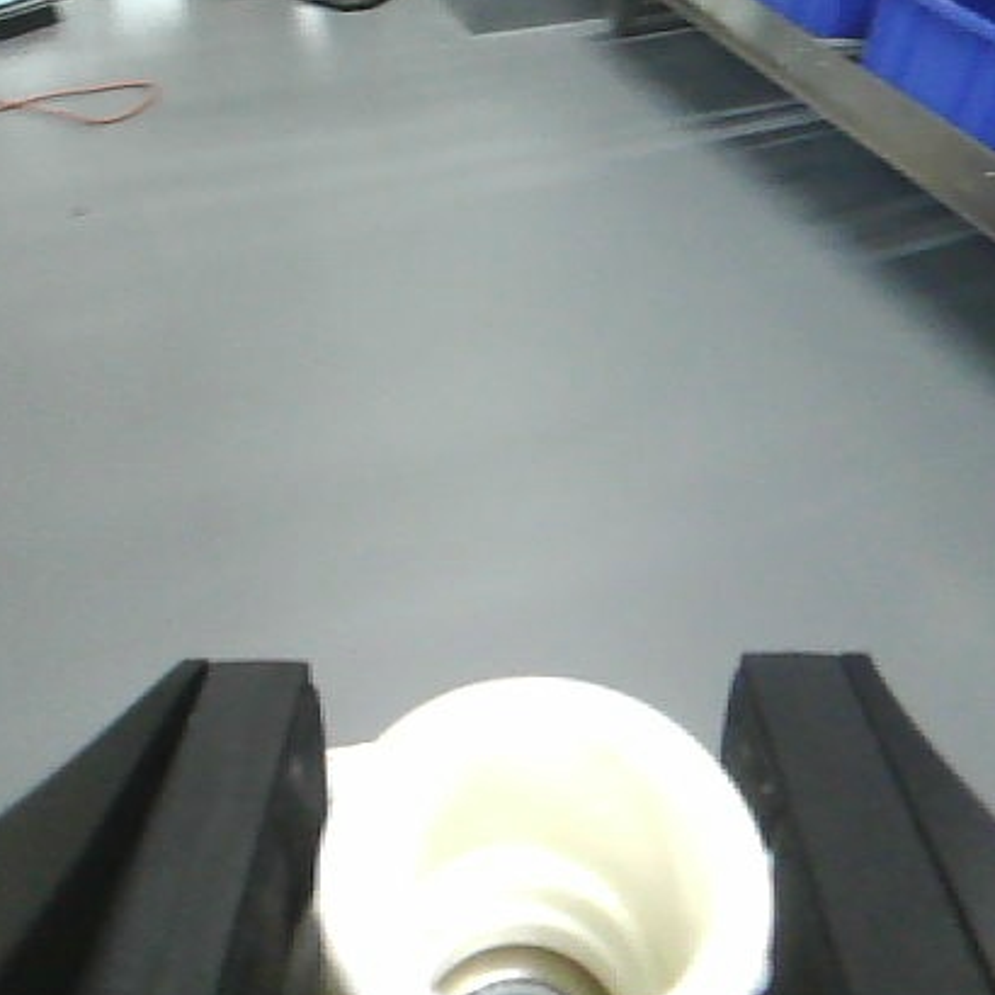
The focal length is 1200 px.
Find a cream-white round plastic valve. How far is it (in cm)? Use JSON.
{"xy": [544, 857], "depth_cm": 13.3}
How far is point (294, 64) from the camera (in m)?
3.096
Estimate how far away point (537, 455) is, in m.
1.799
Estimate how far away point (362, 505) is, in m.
1.703
